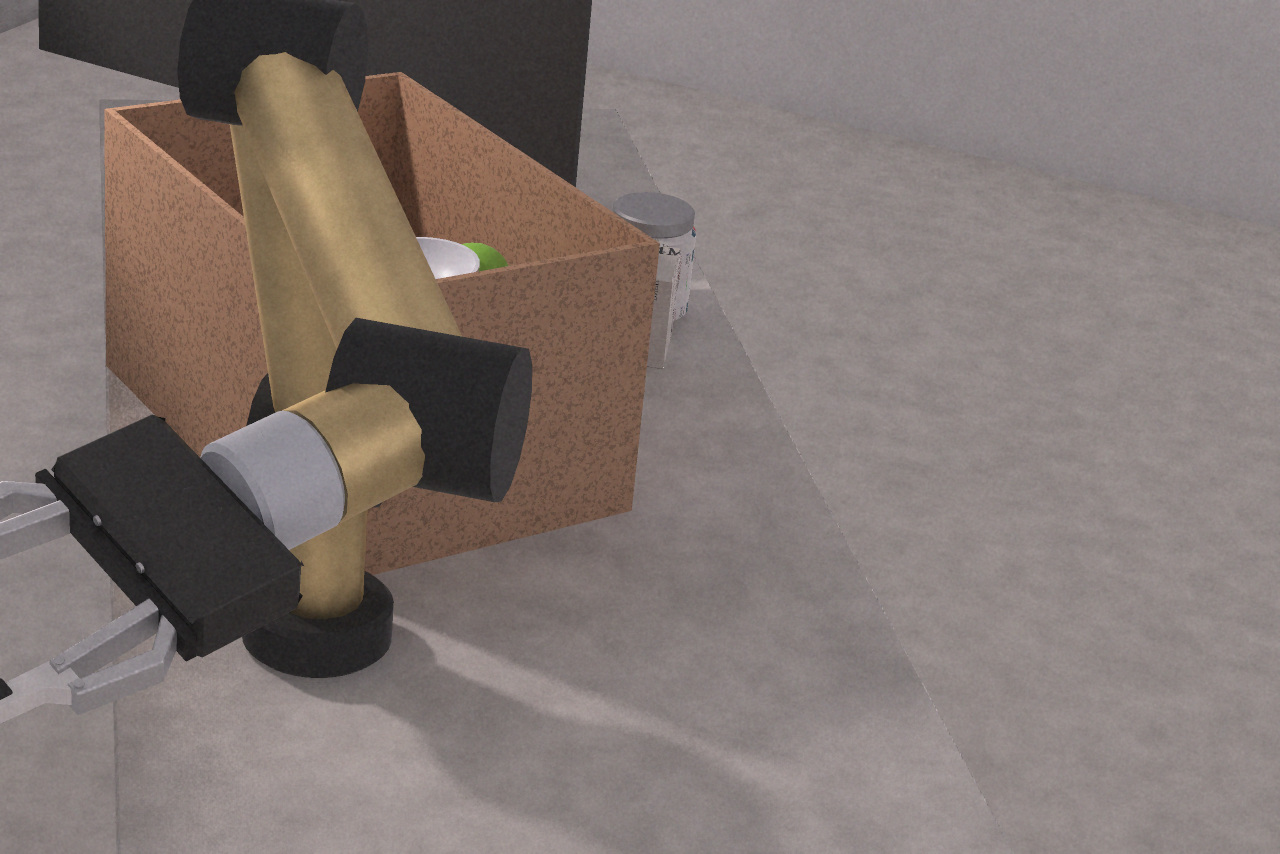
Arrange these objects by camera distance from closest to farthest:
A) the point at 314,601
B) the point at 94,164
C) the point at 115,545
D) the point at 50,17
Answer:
the point at 115,545, the point at 314,601, the point at 50,17, the point at 94,164

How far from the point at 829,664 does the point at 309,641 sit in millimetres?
358

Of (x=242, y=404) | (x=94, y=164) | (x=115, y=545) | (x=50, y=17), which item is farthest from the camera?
(x=94, y=164)

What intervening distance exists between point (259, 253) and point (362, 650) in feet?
1.023

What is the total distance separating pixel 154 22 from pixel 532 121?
1.325ft

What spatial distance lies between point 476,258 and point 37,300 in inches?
99.01

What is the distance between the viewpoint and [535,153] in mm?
2175

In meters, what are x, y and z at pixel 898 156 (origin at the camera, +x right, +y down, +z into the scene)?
(0.538, -0.563, 5.127)

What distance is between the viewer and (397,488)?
115.5 cm

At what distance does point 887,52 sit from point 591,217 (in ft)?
11.322

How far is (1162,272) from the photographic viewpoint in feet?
15.418

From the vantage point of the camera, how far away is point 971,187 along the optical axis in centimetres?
500.6

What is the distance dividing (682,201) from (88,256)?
2367mm

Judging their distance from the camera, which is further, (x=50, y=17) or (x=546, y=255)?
(x=50, y=17)

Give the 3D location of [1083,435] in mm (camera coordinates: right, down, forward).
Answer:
(728, 14, 4044)

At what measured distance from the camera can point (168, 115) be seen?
1921 millimetres

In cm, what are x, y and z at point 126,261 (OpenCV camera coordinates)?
(-39.9, -12.9, 191.6)

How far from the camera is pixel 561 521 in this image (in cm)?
182.5

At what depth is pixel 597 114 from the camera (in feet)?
8.610

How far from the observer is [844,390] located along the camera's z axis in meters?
4.110

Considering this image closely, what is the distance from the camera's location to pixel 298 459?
1.114 meters
